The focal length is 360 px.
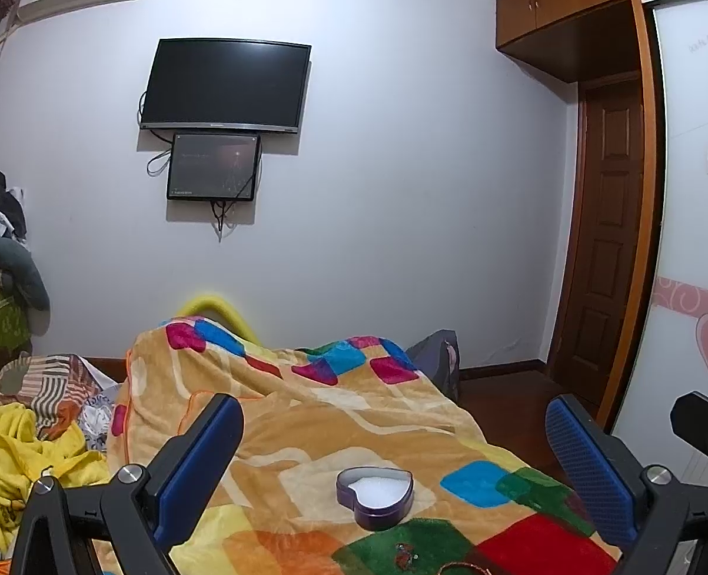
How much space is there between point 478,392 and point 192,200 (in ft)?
6.04

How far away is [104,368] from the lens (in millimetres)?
928

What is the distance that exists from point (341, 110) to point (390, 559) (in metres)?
1.70

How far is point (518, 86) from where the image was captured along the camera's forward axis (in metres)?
1.79

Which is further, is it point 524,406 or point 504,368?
point 504,368

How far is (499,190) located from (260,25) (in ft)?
5.17

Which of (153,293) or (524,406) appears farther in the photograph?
(524,406)

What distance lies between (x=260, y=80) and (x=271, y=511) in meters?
1.57

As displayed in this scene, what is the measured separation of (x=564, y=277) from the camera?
81.50 inches

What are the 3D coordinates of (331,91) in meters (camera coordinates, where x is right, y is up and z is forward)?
(-0.129, 0.926, 1.539)

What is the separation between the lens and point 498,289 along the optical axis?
204.4 cm

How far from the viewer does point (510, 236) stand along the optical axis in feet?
6.52

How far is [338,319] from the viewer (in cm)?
179.5

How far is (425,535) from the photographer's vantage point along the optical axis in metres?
0.34

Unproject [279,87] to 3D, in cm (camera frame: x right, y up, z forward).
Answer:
(-35.0, 87.7, 140.2)

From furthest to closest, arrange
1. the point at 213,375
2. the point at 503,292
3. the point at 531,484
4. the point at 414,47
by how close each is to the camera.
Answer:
the point at 503,292, the point at 414,47, the point at 213,375, the point at 531,484

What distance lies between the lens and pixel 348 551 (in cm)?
32.4

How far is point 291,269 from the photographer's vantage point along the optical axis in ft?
5.50

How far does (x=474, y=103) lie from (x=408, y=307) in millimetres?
1193

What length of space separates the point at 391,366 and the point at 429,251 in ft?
3.30

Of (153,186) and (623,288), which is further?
(623,288)

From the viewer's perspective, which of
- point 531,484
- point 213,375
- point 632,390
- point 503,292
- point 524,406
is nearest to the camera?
point 531,484

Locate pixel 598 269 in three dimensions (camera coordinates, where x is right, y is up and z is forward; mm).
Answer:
(1439, 113, 1788)
